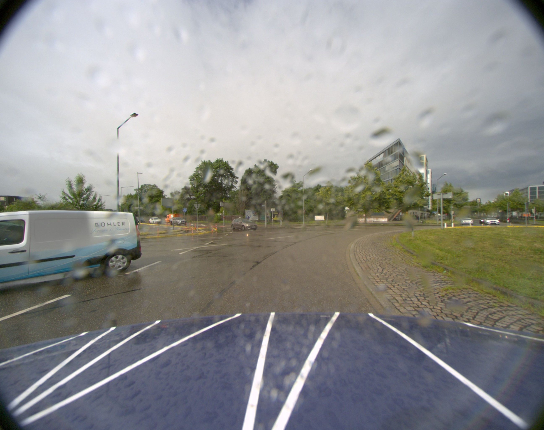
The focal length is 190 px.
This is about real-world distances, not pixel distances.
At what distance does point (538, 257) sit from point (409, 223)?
41.0 meters

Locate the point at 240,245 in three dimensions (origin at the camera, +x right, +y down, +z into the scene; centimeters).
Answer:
(-187, 165, 1101)

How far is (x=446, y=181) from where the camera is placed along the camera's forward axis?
6448 cm

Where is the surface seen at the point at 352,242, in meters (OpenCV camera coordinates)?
(4.70, 1.51, 11.27)

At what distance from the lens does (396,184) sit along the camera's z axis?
40.4 m

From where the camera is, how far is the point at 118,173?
54.8 ft

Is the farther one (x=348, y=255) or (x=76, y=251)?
(x=348, y=255)

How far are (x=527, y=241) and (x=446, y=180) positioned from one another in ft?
242

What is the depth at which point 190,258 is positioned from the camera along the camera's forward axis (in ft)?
25.5

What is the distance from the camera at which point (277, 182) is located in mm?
66918

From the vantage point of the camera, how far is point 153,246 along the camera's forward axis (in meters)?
11.6

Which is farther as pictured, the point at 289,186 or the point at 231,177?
the point at 289,186

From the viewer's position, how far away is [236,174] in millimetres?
64965

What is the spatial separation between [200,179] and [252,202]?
60.6 feet

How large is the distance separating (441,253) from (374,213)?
6555cm

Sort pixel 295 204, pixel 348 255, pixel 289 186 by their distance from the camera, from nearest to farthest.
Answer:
pixel 348 255
pixel 295 204
pixel 289 186

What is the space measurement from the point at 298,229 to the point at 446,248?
16.0 m

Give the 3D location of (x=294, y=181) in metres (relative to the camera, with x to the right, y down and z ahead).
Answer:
(8.48, -13.77, 73.71)

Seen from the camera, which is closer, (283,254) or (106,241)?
(106,241)

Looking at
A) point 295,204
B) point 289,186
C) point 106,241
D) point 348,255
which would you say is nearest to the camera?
point 106,241

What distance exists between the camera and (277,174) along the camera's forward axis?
47.4m

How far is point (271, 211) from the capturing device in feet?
158

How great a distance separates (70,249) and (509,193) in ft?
258
